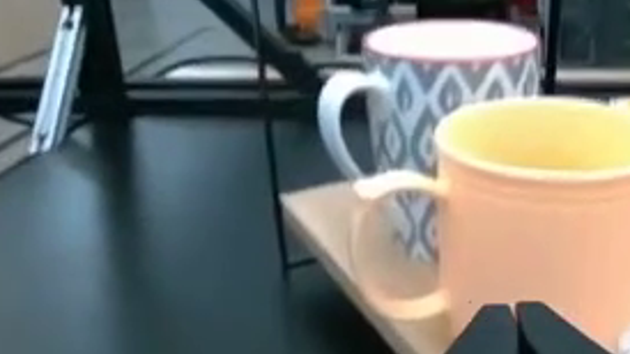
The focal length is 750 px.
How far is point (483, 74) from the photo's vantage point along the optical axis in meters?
0.315

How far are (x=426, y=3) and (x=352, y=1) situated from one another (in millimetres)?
60

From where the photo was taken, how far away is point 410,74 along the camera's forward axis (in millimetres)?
322

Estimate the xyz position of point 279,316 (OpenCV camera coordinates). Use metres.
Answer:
(-0.018, 0.078, 0.420)

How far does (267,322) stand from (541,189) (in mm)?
221

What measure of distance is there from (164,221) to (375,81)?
0.853 feet

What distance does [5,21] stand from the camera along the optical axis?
3.740 metres

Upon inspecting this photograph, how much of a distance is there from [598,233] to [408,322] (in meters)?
0.103

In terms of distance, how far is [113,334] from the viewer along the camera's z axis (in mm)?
419

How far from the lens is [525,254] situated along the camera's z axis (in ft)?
0.795

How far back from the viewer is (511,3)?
0.525 meters

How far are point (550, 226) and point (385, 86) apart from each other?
0.399ft

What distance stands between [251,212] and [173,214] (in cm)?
5.6

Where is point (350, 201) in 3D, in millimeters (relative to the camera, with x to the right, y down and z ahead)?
(22, 14, 438)

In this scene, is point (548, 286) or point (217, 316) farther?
point (217, 316)

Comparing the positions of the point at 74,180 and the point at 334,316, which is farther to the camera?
the point at 74,180

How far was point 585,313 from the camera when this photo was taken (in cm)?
24.8

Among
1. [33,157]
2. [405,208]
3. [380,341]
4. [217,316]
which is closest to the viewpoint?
[405,208]

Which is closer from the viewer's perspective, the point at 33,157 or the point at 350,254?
the point at 350,254

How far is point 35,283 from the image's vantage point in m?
0.479

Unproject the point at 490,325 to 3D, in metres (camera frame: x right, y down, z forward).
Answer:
(0.023, 0.019, 0.092)

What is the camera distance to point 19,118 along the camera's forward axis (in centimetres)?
84.6

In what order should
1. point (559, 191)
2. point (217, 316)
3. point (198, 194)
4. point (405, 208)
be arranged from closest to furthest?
1. point (559, 191)
2. point (405, 208)
3. point (217, 316)
4. point (198, 194)
